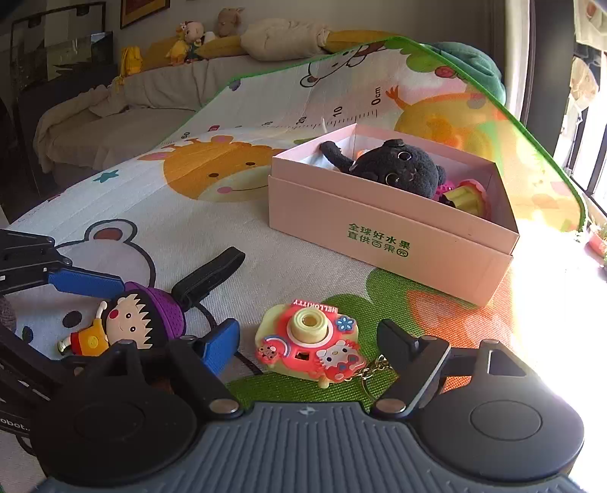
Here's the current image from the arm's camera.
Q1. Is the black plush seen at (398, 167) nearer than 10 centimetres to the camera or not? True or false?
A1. False

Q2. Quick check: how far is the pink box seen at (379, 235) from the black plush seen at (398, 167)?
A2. 5.2 centimetres

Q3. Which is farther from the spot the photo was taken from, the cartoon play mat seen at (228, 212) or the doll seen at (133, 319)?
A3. The cartoon play mat

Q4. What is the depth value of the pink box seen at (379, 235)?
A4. 20.2 centimetres

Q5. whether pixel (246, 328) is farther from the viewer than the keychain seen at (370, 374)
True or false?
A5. True

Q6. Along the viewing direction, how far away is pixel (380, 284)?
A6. 20.7 centimetres

